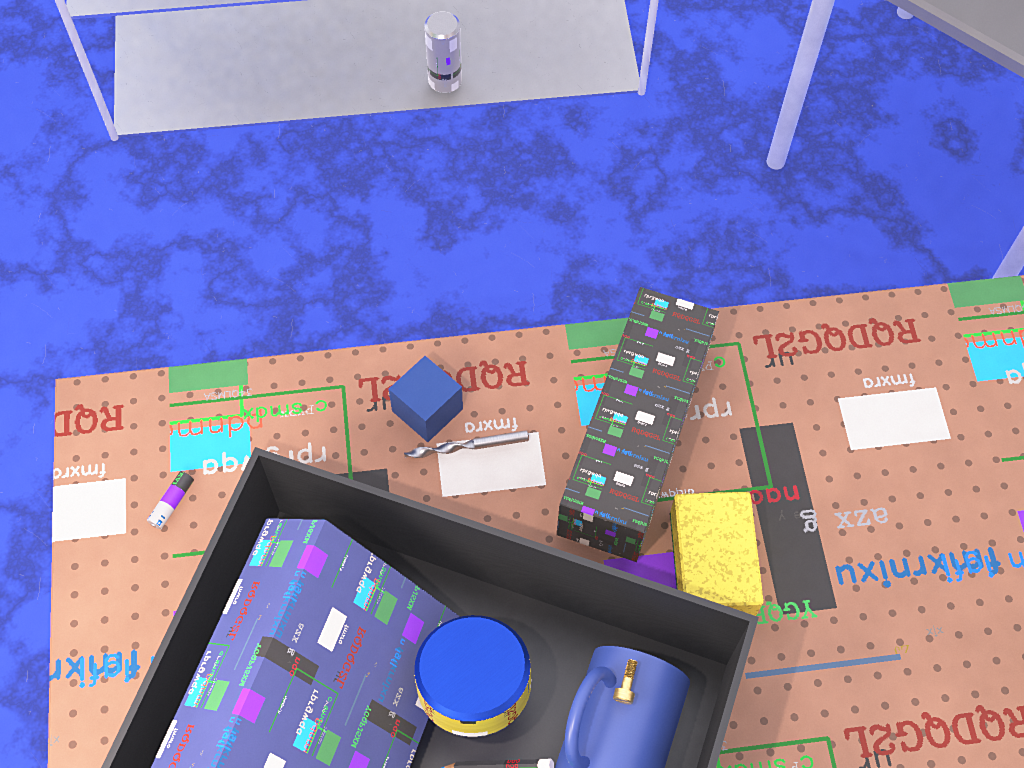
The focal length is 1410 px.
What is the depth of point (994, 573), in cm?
117.0
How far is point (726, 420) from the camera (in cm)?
123.1
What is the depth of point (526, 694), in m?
1.032
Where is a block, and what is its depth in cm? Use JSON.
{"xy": [426, 398], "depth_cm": 119.0}
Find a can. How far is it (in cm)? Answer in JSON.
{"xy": [473, 675], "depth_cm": 102.4}
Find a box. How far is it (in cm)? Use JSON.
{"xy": [636, 424], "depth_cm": 115.1}
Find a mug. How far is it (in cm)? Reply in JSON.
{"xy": [620, 724], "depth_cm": 103.2}
